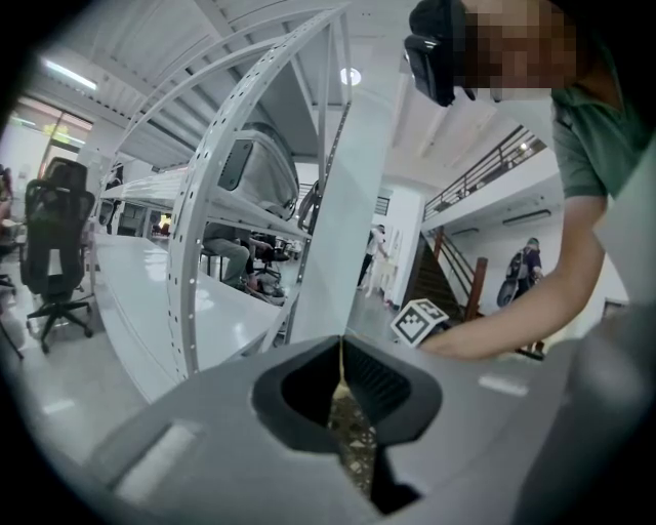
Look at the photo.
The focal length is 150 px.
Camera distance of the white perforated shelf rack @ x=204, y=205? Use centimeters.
19.1 centimeters
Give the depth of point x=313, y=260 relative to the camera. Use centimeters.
60.0 centimeters
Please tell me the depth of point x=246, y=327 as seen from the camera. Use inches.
22.0 inches
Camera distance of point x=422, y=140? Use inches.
177.2 inches
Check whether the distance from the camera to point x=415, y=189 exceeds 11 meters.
Nope
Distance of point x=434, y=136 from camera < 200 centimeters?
Nope
